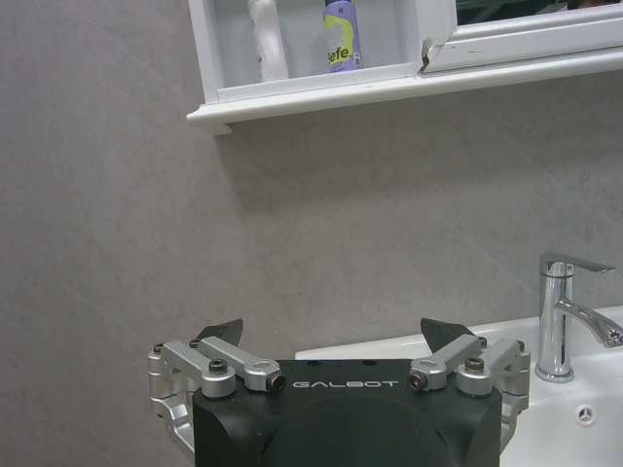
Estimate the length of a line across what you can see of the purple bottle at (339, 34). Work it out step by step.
True size: about 3.9 cm
Edge pixels: (328, 36), (357, 32)
Apparent size = sqrt((357 - 328)^2 + (36 - 32)^2) = 29 px
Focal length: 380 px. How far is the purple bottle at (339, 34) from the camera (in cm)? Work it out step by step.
Distance = focal length * true size / apparent size = 380 * 3.9 / 29 = 51.1 cm
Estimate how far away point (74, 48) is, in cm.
56.5
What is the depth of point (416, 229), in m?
0.616
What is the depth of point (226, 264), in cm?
62.1
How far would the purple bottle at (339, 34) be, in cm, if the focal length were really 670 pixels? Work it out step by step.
Distance = focal length * true size / apparent size = 670 * 3.9 / 29 = 90.1 cm
